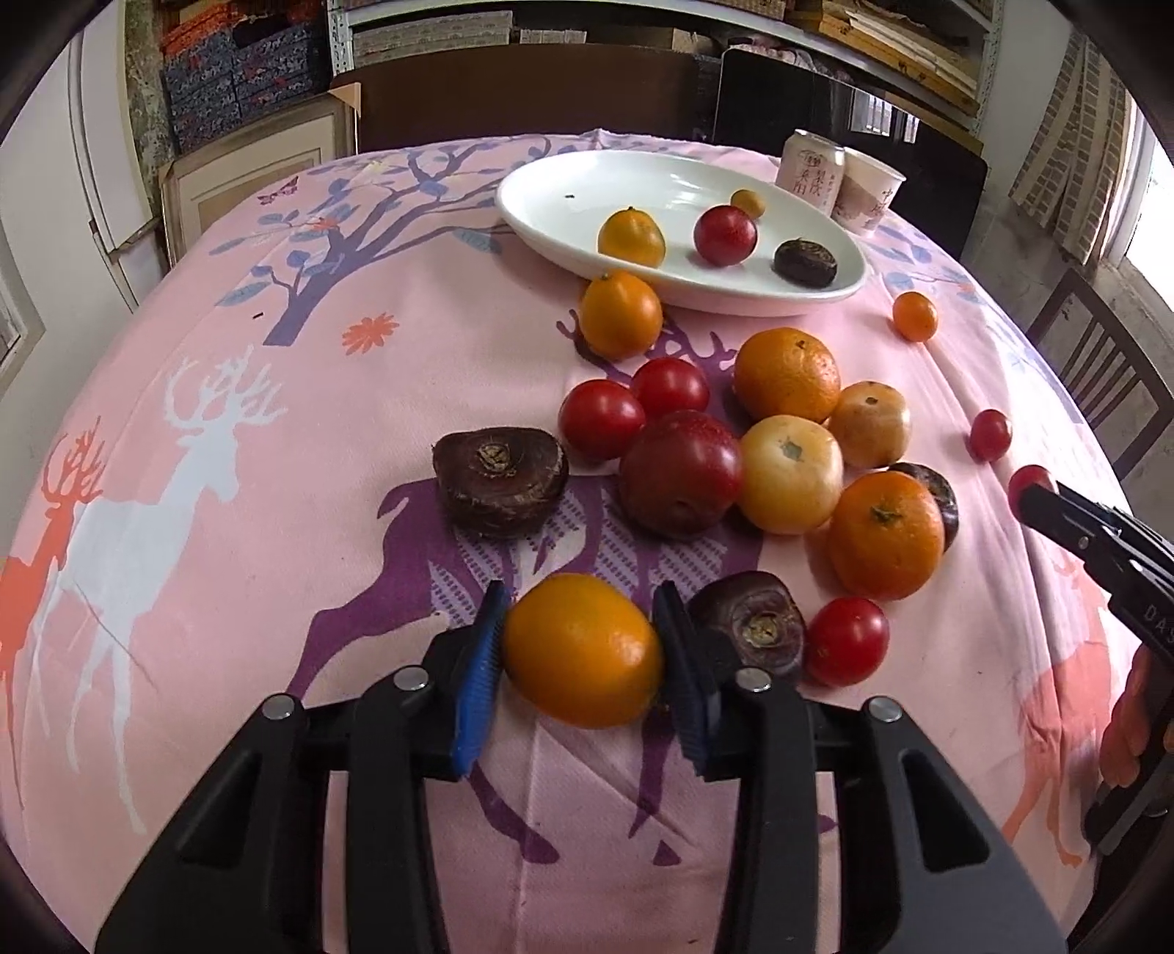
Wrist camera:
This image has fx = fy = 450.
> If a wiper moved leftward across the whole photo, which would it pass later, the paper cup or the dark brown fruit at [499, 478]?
the dark brown fruit
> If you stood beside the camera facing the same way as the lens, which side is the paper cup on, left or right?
right
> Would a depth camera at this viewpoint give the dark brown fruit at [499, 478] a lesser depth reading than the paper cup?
yes
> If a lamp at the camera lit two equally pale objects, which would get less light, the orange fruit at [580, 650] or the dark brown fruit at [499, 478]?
the dark brown fruit
